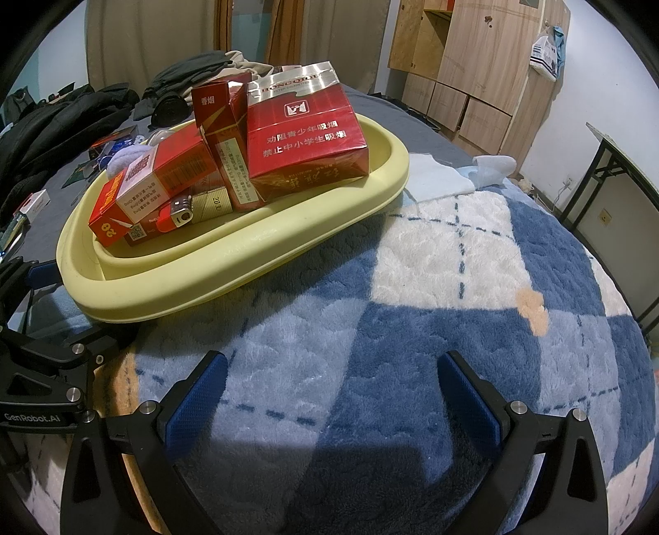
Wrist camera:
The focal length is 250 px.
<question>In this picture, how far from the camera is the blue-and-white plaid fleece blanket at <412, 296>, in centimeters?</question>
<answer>Around 12.7 cm</answer>
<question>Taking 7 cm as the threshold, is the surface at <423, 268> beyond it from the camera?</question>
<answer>Yes</answer>
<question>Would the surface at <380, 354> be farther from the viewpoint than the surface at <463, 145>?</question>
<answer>No</answer>
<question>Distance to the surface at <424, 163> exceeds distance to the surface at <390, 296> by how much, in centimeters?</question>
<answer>Around 8.8 cm</answer>
